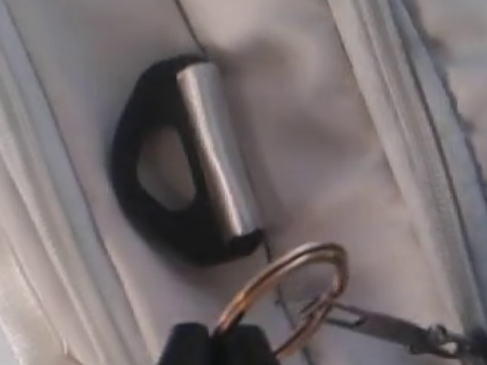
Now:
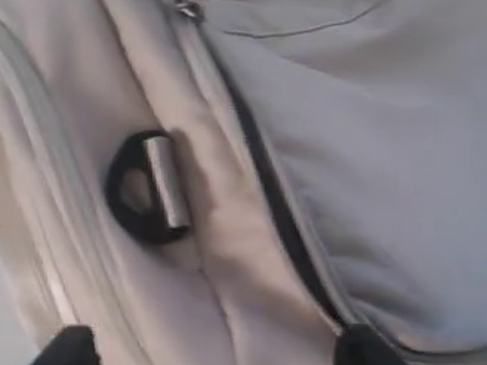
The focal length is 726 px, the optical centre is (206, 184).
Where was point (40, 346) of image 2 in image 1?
on the gripper
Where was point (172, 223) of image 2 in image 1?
[237, 227]
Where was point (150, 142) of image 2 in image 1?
[189, 75]
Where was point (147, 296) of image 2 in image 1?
out of view
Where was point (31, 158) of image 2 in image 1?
out of view
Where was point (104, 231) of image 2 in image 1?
[108, 244]
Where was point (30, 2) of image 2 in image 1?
out of view
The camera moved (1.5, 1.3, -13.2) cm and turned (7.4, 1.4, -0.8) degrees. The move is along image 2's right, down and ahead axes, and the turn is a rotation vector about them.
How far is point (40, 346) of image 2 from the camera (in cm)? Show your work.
In image 1: it moves with the camera, so can't triangulate
Depth ≈ 10.5 cm
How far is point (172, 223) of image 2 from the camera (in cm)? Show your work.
In image 1: (237, 227)
Lens distortion: small
Without the rotation = (237, 227) rotated by (-7.4, -1.4, 0.8) degrees = (218, 323)
Parallax in y = 323 - 223 = 100 px
Pixels from centre = 323 - 184 = 139 px
Depth = (focal length · move down - pixels from centre · move ahead) / parallax = (726 · 1.3 - 139 · (-13.2)) / 100 = (943.8 - (-1834.8)) / 100 = 2778.6 / 100 = 27.8 cm
